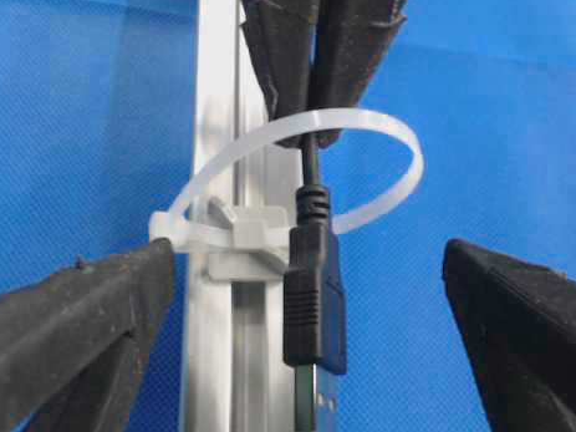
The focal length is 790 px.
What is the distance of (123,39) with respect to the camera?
25.9 centimetres

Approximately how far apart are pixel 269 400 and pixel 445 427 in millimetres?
62

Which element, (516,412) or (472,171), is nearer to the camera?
(516,412)

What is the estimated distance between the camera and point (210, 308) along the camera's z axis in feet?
0.581

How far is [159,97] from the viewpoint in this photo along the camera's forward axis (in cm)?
24.9

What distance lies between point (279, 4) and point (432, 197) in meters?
0.110

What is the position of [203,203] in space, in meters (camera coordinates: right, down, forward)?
(-0.021, -0.003, 0.197)

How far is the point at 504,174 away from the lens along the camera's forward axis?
25.7 centimetres

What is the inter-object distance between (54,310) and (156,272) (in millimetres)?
43

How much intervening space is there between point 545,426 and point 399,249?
122 millimetres

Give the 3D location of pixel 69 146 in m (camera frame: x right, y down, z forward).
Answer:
(-0.065, -0.021, 0.234)

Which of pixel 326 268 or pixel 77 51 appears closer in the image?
pixel 326 268

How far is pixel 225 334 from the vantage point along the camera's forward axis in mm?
174

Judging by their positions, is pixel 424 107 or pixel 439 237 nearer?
pixel 439 237

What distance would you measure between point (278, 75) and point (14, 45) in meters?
0.122

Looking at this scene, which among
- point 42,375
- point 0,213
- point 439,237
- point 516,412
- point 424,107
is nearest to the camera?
point 42,375

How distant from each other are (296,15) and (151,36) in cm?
11.7

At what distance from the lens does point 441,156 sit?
0.257m

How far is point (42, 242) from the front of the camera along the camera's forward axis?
0.713 ft

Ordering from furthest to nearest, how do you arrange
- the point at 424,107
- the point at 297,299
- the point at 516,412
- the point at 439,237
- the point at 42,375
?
the point at 424,107
the point at 439,237
the point at 297,299
the point at 516,412
the point at 42,375

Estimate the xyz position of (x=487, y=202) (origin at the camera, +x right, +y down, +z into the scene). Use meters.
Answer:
(0.063, -0.004, 0.250)

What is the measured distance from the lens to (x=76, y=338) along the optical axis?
104 millimetres

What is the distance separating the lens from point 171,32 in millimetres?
264
